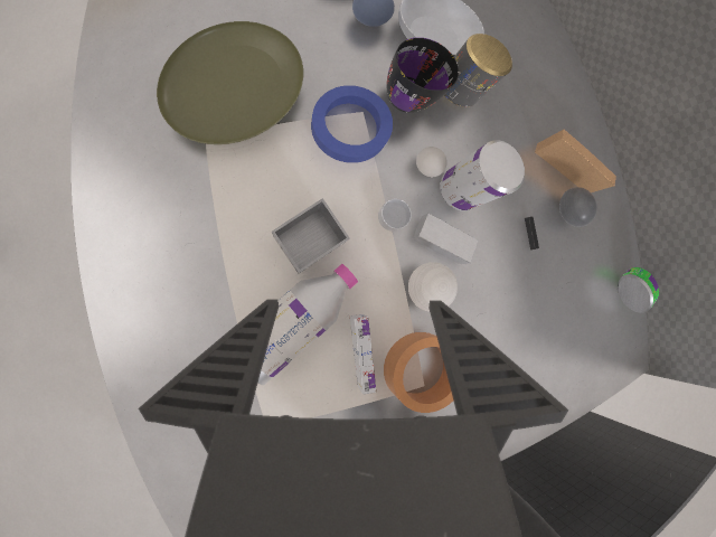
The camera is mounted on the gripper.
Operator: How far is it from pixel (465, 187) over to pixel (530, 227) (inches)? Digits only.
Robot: 6.4
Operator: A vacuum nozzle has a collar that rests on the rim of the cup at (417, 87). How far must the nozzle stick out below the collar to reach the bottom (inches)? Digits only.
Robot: 3.5
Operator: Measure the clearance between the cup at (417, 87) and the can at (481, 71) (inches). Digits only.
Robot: 0.7
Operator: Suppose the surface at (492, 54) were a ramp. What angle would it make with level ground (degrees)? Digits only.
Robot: 0
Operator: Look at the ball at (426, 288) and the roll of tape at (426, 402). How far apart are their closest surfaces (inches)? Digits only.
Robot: 1.2
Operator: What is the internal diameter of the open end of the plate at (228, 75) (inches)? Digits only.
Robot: 8.2
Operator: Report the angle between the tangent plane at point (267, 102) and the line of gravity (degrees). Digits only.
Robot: 89
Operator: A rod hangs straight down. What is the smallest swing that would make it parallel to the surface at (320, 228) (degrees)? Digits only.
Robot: 90
